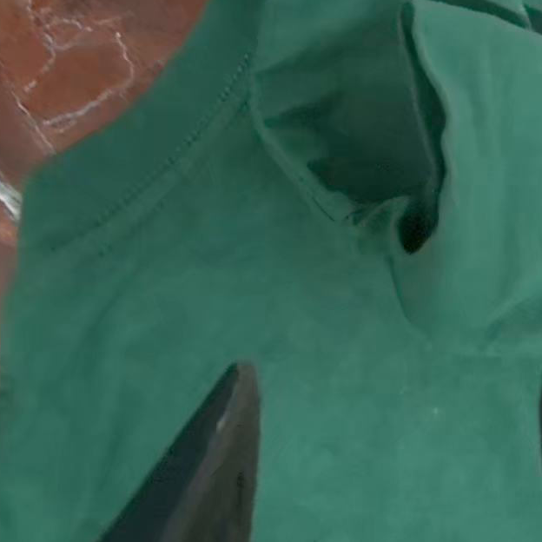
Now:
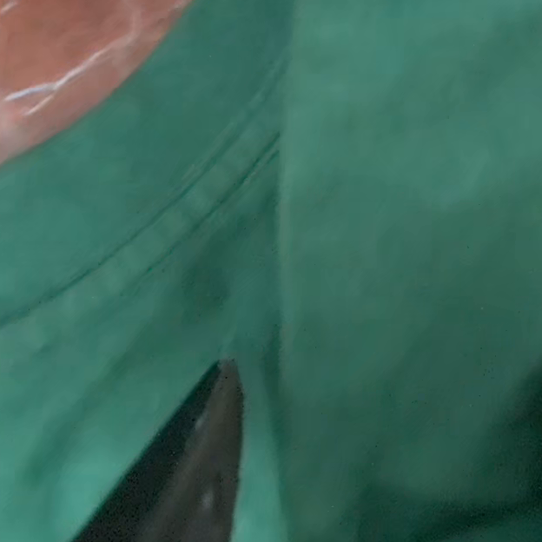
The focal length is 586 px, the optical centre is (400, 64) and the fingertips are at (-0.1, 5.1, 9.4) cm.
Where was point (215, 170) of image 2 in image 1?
[195, 145]
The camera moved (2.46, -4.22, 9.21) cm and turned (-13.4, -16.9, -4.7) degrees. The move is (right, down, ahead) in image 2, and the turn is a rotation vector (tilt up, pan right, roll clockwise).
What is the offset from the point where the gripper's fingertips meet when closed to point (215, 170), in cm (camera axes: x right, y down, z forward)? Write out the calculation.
Match in image 1: (195, 145)
Lens distortion: small
Corrected for the turn = (195, 145) rotated by (13.4, 16.9, 4.7) degrees = (376, -3)
Disparity in y = -3 - 170 = -173 px
Pixels from centre = -3 - 64 = -67 px
Depth = (focal length * move down - pixels from centre * move ahead) / disparity = (586 * (-4.22) - (-67) * 9.21) / (-173) = (-2472.92 - (-617.07)) / (-173) = -1855.85 / (-173) = 10.7 cm
Right of the camera = (x - centre x) * depth / focal length = (215 - 400) * 10.7 / 586 = -3.4 cm
Down from the camera = (y - centre y) * depth / focal length = (170 - 64) * 10.7 / 586 = 1.9 cm
Offset = (right, down, depth) - fingertips = (-3.4, 1.9, 10.7) - (-0.1, 5.1, 9.4) = (-3.3, -3.2, 1.3) cm
Between the fingers? no
